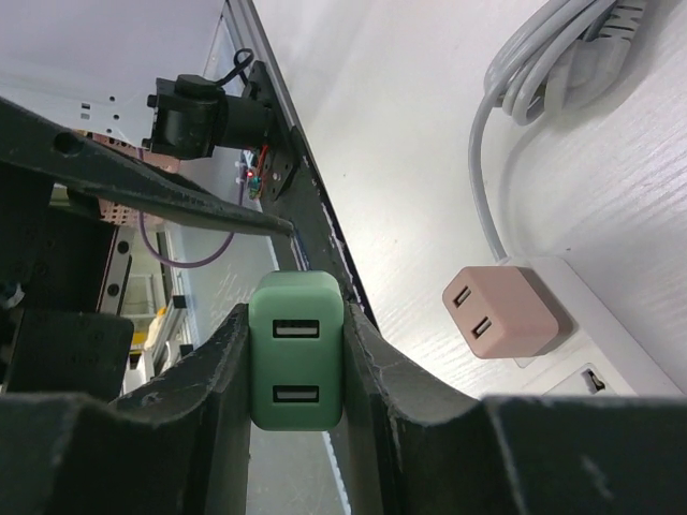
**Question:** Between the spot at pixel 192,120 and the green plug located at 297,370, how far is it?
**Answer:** 437 mm

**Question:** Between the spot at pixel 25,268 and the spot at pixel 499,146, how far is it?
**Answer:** 266 mm

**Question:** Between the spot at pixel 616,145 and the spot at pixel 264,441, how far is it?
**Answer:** 506 mm

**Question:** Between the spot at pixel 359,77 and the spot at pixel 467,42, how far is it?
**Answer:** 128 mm

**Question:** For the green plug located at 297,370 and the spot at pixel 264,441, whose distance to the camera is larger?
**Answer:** the spot at pixel 264,441

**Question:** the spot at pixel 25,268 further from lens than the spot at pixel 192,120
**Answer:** no

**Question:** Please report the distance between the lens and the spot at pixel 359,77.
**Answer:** 427 mm

